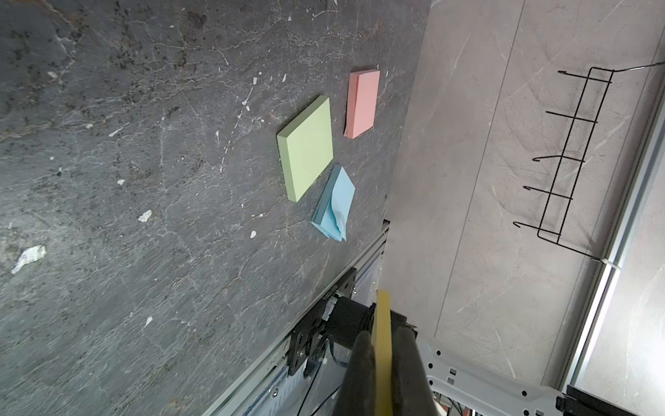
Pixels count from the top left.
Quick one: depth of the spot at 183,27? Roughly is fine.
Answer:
19 cm
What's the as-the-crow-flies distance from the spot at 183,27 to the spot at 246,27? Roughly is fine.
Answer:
5 cm
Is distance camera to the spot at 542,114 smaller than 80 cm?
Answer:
yes
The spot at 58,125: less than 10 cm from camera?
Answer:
no
